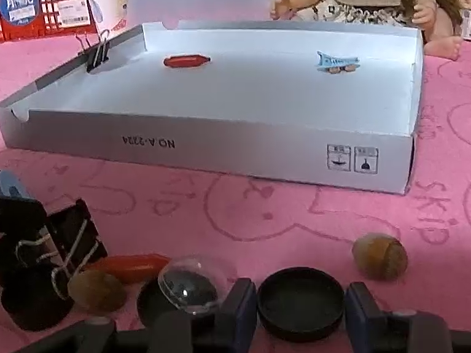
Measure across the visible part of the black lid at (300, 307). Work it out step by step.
Physical span: about 2.8 cm
Edges: (300, 267), (300, 342)
Span in pixels = 342 - 267 = 75 px
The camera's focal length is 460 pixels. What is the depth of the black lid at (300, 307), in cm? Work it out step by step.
Distance = focal length * physical span / span in pixels = 460 * 2.8 / 75 = 17.2 cm
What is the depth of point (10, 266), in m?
0.181
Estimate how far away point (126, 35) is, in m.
0.445
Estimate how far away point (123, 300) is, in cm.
18.2
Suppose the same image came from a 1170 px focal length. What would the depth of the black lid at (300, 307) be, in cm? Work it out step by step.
Distance = focal length * physical span / span in pixels = 1170 * 2.8 / 75 = 43.7 cm
